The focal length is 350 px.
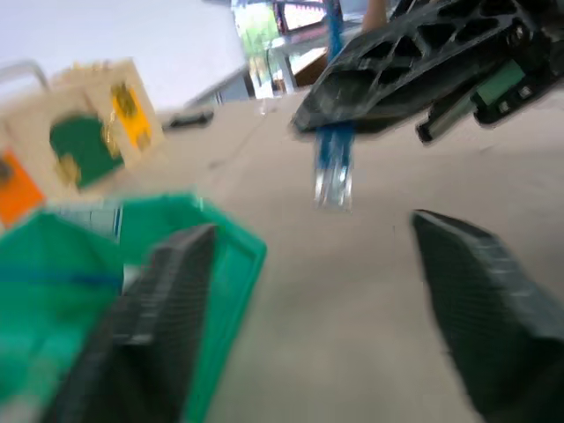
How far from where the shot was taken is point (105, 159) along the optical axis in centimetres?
42.2

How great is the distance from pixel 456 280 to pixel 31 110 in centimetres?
41.4

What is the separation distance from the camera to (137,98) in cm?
47.5

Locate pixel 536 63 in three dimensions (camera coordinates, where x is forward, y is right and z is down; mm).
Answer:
(99, 73, -43)

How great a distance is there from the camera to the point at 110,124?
43.4 centimetres

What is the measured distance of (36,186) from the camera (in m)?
0.351

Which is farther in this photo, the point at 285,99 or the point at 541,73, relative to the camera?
the point at 285,99

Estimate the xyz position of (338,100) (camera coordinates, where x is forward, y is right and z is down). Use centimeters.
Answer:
(9.3, 1.6, -3.0)

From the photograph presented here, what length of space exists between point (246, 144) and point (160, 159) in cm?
12.5

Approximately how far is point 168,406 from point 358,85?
0.087 meters

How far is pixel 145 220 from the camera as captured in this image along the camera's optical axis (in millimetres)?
225

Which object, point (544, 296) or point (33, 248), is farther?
point (33, 248)

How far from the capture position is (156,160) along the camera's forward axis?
0.481 metres

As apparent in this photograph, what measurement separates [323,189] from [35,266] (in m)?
0.216

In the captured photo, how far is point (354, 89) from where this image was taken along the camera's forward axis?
0.304 ft

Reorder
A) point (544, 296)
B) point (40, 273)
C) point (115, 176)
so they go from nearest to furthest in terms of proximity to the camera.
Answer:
point (544, 296) → point (40, 273) → point (115, 176)

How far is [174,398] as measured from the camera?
0.223 feet

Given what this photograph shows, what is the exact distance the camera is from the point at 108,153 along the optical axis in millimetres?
426

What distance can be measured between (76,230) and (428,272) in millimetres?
237

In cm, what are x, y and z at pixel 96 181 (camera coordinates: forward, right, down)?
(41.6, -21.9, -3.9)

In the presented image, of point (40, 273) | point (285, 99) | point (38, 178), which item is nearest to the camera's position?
point (40, 273)

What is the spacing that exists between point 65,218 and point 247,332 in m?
0.150
